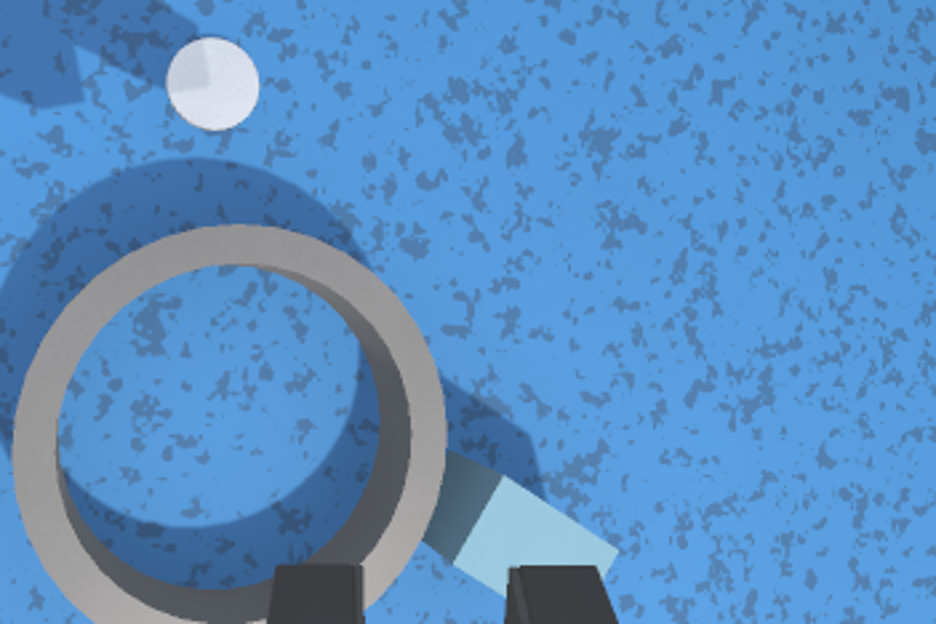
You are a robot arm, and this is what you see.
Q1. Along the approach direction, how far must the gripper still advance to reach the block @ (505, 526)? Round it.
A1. about 8 centimetres

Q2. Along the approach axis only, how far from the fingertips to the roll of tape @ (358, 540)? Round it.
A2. about 9 centimetres

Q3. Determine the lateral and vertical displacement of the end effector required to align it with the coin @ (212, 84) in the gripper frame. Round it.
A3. left by 4 centimetres, then up by 3 centimetres

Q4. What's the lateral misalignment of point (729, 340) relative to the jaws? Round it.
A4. right by 9 centimetres

